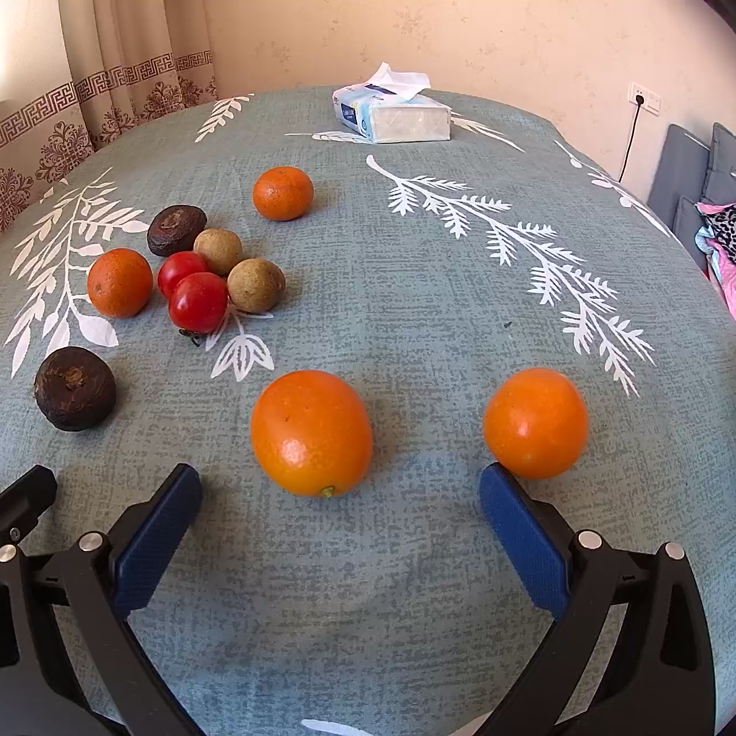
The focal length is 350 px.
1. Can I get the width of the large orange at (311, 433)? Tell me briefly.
3.5cm
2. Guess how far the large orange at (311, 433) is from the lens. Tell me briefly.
9.3cm or so.
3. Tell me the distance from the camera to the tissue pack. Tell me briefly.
Looks like 27.0cm.
